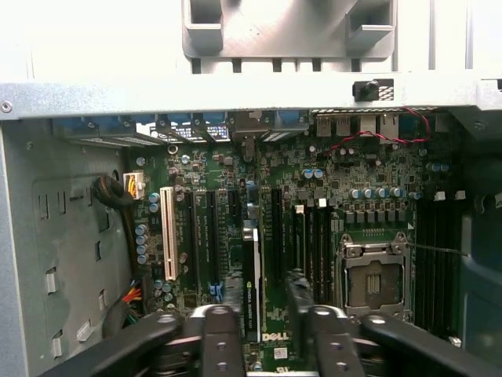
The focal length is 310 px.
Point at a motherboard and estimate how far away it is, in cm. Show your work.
Position in the image: (225, 190)
Opposite edges: (138, 256), (416, 232)
Apparent size = sqrt((416 - 138)^2 + (256 - 232)^2) = 279 px
Actual size ≈ 27.1 cm
Distance = focal length * actual size / apparent size = 310 * 27.1 / 279 = 30.1 cm
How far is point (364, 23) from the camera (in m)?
0.279
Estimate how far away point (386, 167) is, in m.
0.299
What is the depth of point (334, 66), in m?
0.306
